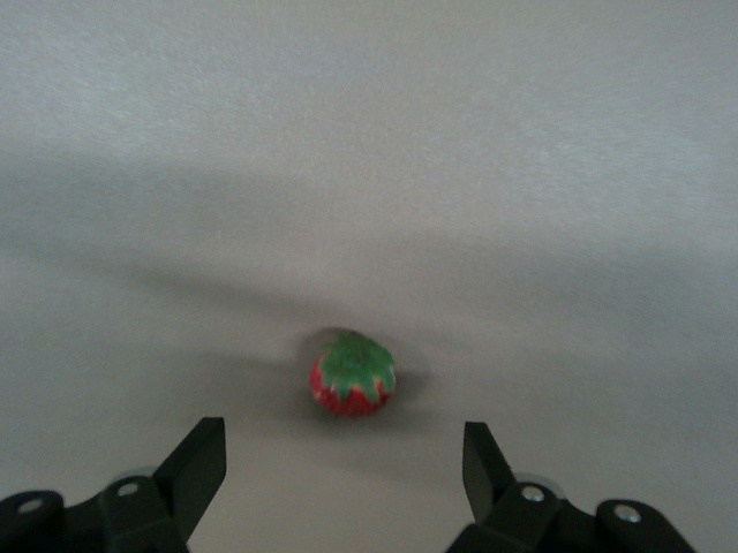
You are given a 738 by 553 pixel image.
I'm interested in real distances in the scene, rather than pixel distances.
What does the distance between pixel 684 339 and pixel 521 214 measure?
0.086 m

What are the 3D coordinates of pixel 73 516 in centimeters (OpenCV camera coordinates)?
(-6.9, 5.5, 10.3)

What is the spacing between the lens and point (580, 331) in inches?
7.07

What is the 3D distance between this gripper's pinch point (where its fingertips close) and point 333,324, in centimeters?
4.8

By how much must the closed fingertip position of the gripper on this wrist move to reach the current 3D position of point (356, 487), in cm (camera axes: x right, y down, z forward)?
(0.3, 2.9, 3.1)

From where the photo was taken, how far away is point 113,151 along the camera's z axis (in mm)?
165

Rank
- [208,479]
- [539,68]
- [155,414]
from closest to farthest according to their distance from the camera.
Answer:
[208,479] → [539,68] → [155,414]

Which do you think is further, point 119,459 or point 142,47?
point 119,459

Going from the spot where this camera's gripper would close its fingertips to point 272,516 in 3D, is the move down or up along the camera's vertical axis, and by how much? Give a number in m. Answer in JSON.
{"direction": "down", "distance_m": 0.043}

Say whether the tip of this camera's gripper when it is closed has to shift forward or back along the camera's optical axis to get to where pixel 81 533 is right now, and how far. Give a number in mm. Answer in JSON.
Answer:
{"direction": "back", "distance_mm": 65}

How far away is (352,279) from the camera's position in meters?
0.175

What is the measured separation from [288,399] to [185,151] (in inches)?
4.16

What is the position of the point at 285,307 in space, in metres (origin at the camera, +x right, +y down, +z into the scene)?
(-0.035, 0.010, 0.178)

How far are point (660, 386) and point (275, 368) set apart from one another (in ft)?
0.525

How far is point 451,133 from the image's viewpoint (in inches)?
6.42

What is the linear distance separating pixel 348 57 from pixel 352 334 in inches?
4.08

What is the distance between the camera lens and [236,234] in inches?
6.75

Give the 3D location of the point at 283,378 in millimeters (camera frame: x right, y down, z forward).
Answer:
(-37, 40, 184)

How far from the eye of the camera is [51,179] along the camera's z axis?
6.57 inches

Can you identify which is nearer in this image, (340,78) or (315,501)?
(340,78)

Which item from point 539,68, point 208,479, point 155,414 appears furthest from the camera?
point 155,414

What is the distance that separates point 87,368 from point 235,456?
0.236 ft

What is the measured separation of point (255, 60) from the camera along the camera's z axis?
158mm

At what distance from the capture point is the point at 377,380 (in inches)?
6.63

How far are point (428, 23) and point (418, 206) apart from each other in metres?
0.064

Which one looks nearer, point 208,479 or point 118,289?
point 208,479

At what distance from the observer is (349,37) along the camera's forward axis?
0.513 feet
